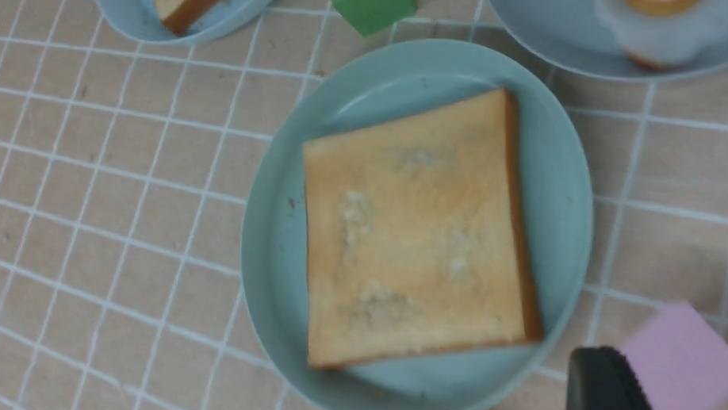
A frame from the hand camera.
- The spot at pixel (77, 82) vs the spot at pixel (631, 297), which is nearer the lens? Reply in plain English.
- Closer: the spot at pixel (631, 297)
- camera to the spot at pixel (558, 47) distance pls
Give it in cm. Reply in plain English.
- Approximately 34.9 cm.
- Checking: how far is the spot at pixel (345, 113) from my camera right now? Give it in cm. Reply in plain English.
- The spot at pixel (345, 113) sits about 40.2 cm away.
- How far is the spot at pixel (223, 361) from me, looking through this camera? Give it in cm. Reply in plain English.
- Approximately 40.3 cm.
